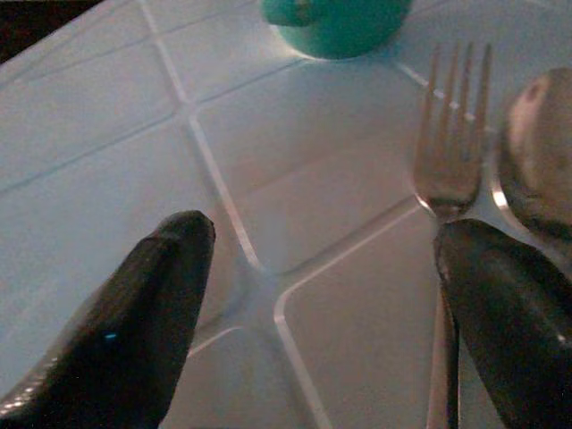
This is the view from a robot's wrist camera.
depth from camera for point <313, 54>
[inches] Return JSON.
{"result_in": 6.9}
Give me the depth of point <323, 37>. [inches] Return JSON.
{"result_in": 6.3}
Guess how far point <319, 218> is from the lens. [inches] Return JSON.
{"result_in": 4.9}
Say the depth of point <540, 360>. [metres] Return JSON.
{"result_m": 0.061}
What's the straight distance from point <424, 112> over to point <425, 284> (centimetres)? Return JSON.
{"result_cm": 7.5}
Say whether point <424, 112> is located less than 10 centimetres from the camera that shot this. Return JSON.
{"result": false}
